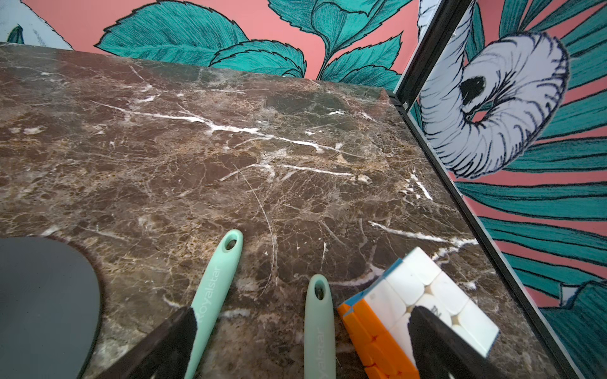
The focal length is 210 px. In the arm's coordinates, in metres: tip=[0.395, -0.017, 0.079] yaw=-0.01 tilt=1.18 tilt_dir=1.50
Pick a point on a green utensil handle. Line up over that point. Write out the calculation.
Green utensil handle: pixel (318, 332)
Where the gripper would land: (288, 342)
Error right in the image: about 0.019 m
Error up in the image: about 0.004 m
Image right, in the arm's axes = (cos(yaw), sin(yaw)) = (cos(-0.01), sin(-0.01)) = (1.000, -0.010)
Image up, in the arm's axes = (-sin(yaw), cos(yaw)) = (0.010, 1.000)
Move = error right * image right + error up * image up = 0.019 * (1.000, -0.010) + 0.004 * (0.010, 1.000) = (0.019, 0.004) m
Target = tip + move = (0.395, -0.017) + (0.019, 0.004) = (0.414, -0.013) m
Length of the move = sqrt(0.019^2 + 0.004^2) = 0.019 m
Lined up before moving (within 0.02 m)? 0.019 < 0.02, so yes
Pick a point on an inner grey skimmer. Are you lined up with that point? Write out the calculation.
Inner grey skimmer: pixel (214, 288)
Where the gripper would land: (288, 342)
Error right in the image: about -0.053 m
Error up in the image: about 0.025 m
Image right, in the arm's axes = (cos(yaw), sin(yaw)) = (cos(-0.01), sin(-0.01)) = (1.000, -0.010)
Image up, in the arm's axes = (-sin(yaw), cos(yaw)) = (0.010, 1.000)
Move = error right * image right + error up * image up = -0.053 * (1.000, -0.010) + 0.025 * (0.010, 1.000) = (-0.053, 0.026) m
Target = tip + move = (0.395, -0.017) + (-0.053, 0.026) = (0.342, 0.009) m
Length of the move = sqrt((-0.053)^2 + 0.026^2) = 0.059 m
Lined up (within 0.02 m)? 0.059 >= 0.02, so no
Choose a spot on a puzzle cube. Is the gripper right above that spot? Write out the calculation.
Puzzle cube: pixel (427, 285)
Where the gripper would land: (288, 342)
Error right in the image: about 0.075 m
Error up in the image: about 0.020 m
Image right, in the arm's axes = (cos(yaw), sin(yaw)) = (cos(-0.01), sin(-0.01)) = (1.000, -0.010)
Image up, in the arm's axes = (-sin(yaw), cos(yaw)) = (0.010, 1.000)
Move = error right * image right + error up * image up = 0.075 * (1.000, -0.010) + 0.020 * (0.010, 1.000) = (0.075, 0.019) m
Target = tip + move = (0.395, -0.017) + (0.075, 0.019) = (0.470, 0.002) m
Length of the move = sqrt(0.075^2 + 0.019^2) = 0.077 m
Lined up (within 0.02 m)? 0.077 >= 0.02, so no
